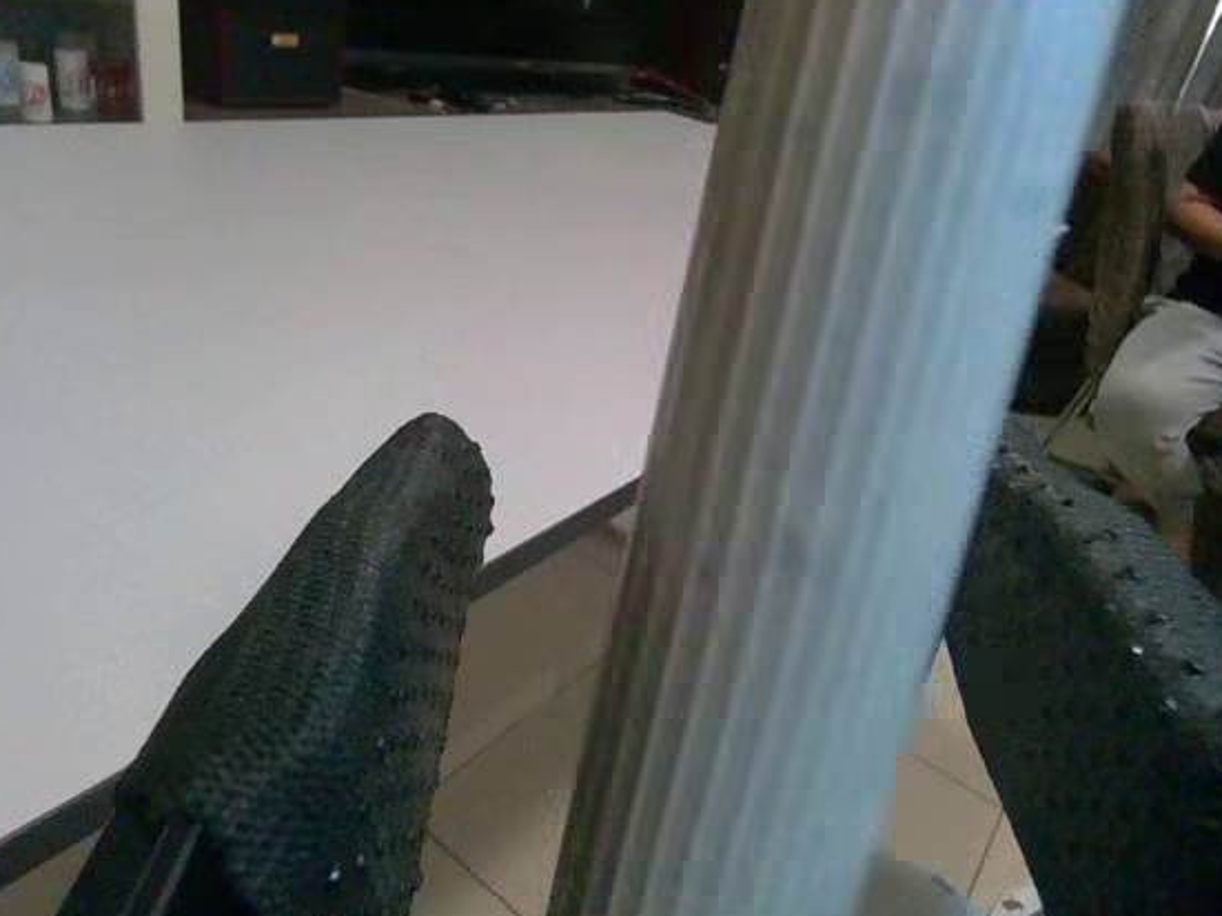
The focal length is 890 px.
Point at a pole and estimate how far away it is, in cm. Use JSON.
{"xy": [859, 422], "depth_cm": 6.4}
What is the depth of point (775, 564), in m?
0.07
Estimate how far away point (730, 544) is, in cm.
6.8
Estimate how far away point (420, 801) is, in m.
0.07
